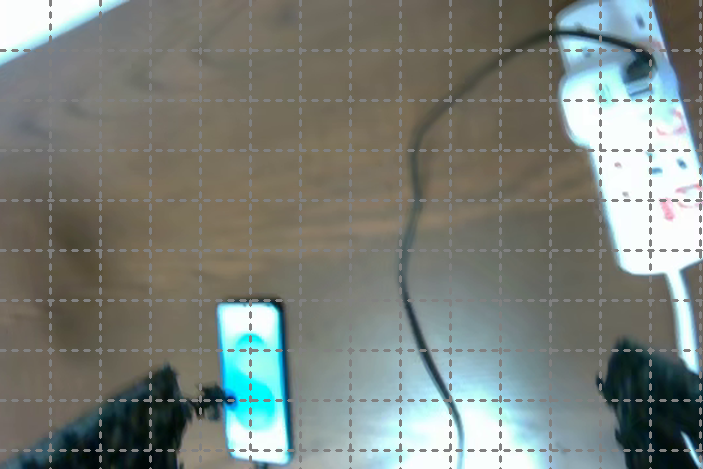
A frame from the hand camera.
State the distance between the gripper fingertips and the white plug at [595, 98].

28 cm

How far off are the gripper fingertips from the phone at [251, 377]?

38 cm

